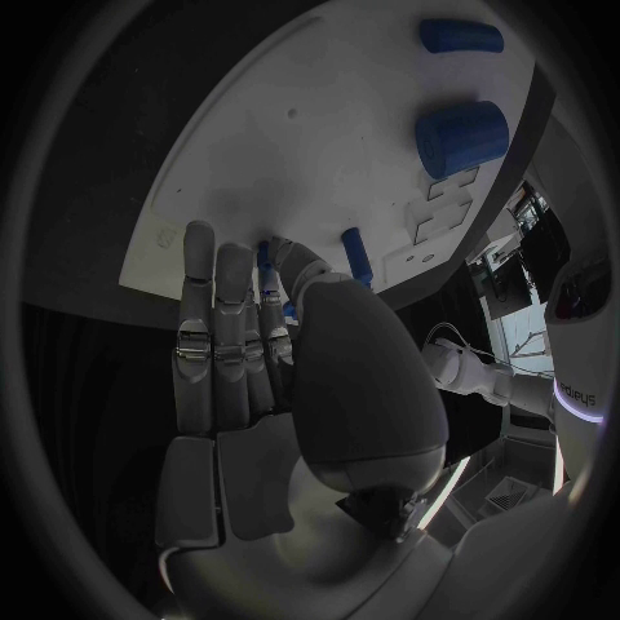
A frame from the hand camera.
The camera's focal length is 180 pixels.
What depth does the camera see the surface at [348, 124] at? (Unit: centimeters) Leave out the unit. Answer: 6.6
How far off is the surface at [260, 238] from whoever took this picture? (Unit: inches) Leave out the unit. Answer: 4.6
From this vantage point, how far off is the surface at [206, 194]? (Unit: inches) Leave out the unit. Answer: 3.0
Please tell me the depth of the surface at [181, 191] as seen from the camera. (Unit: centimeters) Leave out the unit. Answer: 6.7
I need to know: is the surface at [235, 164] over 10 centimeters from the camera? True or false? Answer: False
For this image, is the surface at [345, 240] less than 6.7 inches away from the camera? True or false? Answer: True
